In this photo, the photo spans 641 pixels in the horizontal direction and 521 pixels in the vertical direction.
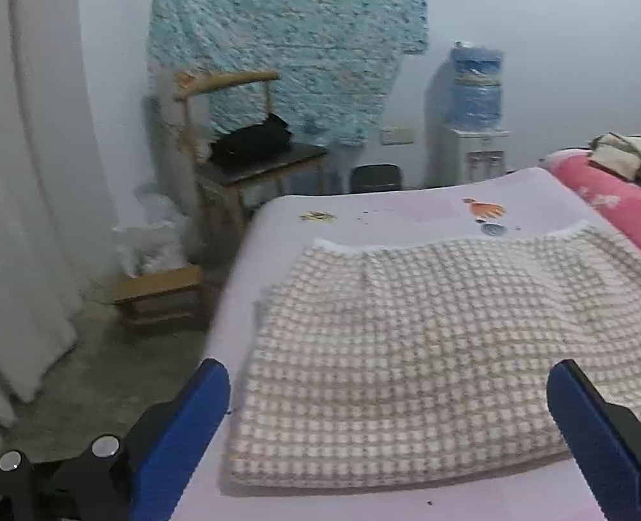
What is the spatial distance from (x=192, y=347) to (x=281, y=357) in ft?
2.964

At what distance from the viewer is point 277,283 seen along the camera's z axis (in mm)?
525

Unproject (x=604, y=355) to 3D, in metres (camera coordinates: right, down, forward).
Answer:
(0.263, 0.092, 0.293)

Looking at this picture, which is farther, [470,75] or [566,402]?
[470,75]

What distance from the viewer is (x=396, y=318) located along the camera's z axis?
365 mm

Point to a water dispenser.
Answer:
(473, 121)

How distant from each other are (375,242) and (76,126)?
134.5cm

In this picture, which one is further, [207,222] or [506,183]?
[207,222]

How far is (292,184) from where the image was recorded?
73.35 inches

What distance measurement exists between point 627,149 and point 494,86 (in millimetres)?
1135

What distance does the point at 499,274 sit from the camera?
36.6 cm

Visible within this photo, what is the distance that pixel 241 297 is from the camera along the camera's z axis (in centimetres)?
51.0

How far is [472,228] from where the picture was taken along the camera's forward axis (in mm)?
593

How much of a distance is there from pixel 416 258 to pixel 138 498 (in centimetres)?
39.2

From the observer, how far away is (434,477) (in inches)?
9.87

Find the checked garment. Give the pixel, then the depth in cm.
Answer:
(447, 351), 31.7 cm

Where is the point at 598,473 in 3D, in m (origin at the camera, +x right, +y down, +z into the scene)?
(0.064, 0.052, 0.067)

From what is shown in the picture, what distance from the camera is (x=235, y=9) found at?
1549 millimetres

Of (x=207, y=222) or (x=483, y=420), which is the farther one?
(x=207, y=222)

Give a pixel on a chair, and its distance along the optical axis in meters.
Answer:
(272,165), 1.264 meters
